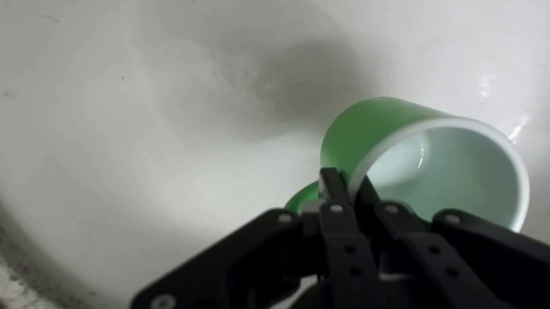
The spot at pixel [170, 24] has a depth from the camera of 249 millimetres.
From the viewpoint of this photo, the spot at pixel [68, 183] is 233 millimetres away.
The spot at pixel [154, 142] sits 274 millimetres from the camera.
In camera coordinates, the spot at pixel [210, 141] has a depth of 284 millimetres.
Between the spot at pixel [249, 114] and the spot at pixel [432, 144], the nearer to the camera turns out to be the spot at pixel [432, 144].
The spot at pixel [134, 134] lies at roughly 267 millimetres from the camera.
